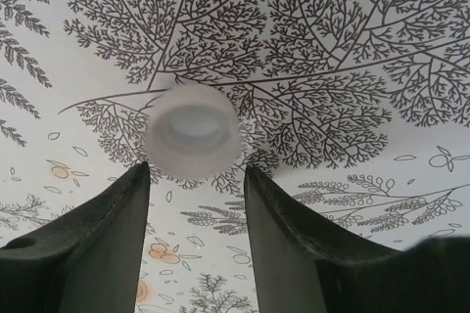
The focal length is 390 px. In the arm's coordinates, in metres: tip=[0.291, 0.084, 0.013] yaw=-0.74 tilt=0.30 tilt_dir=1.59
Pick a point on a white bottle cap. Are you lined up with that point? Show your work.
White bottle cap: at (192, 137)
Going straight down, the gripper lands at: (195, 173)
Offset right in the picture ≈ -0.002 m
Offset up in the picture ≈ 0.016 m
Picture right, in the arm's axes = (cos(yaw), sin(yaw)) = (cos(-0.74), sin(-0.74)) = (0.738, -0.674)
Picture up, in the arm's axes = (-sin(yaw), cos(yaw)) = (0.674, 0.738)
Move = offset right × picture right + offset up × picture up = -0.002 × (0.738, -0.674) + 0.016 × (0.674, 0.738) = (0.009, 0.013) m
Goal = tip + move = (0.291, 0.084) + (0.009, 0.013) = (0.300, 0.097) m
Distance to move = √(0.009² + 0.013²) = 0.016 m
Lined up (within 0.02 m)? 0.016 < 0.02, so yes
